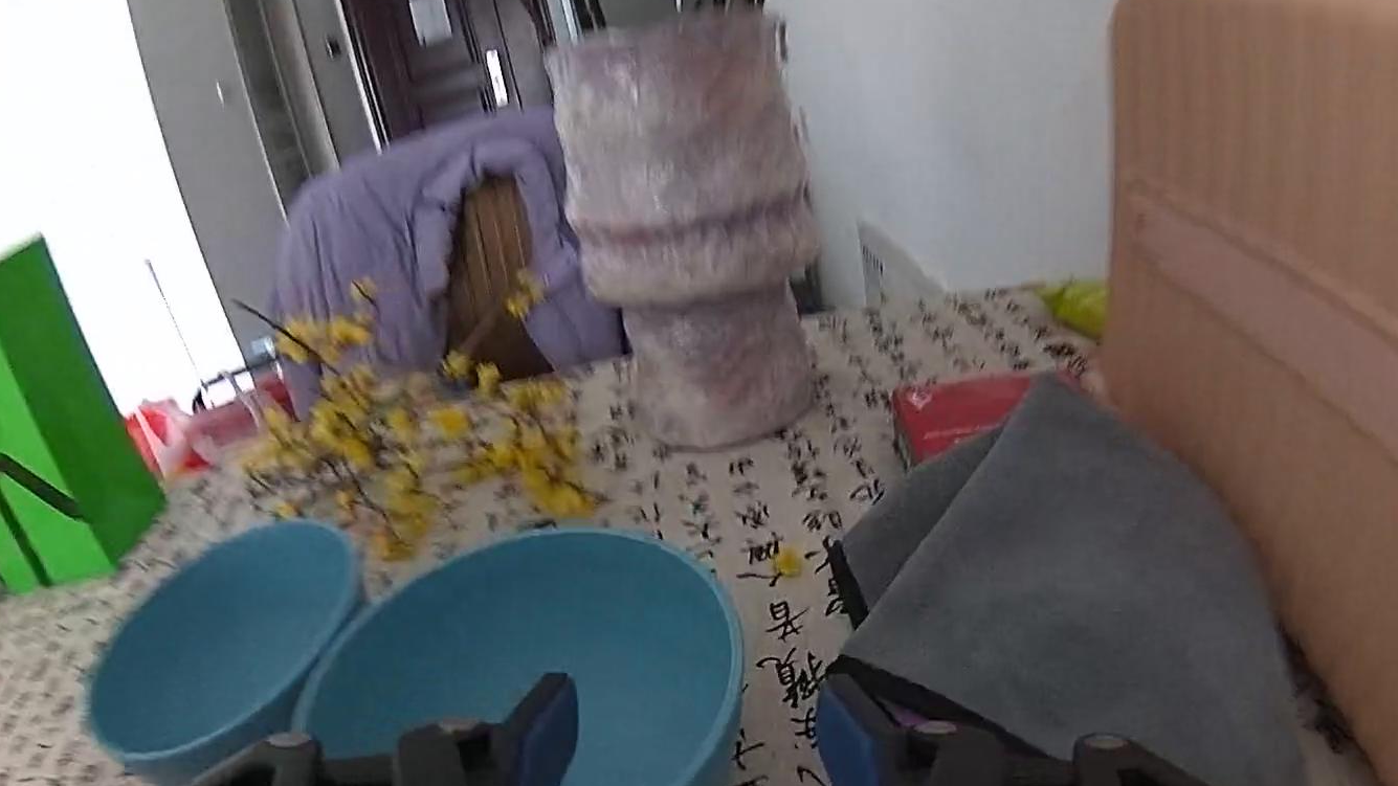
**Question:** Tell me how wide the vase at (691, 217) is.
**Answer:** The vase at (691, 217): about 5 inches.

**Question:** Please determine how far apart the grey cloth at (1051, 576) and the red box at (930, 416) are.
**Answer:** Best guess: 6 inches.

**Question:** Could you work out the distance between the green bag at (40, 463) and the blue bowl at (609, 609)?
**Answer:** About 20 inches.

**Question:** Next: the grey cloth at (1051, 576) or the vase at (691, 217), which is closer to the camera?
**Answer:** The closer one is the grey cloth.

